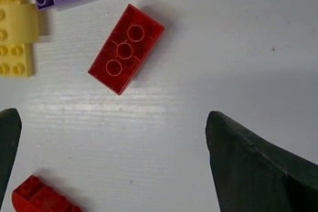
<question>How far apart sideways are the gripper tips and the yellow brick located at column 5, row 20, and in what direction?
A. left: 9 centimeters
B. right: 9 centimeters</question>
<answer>A.</answer>
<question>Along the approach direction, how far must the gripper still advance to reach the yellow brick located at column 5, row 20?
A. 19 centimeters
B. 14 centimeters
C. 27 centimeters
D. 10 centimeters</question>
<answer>B.</answer>
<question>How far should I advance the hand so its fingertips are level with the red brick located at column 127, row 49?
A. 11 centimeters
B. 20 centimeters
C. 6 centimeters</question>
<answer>A.</answer>
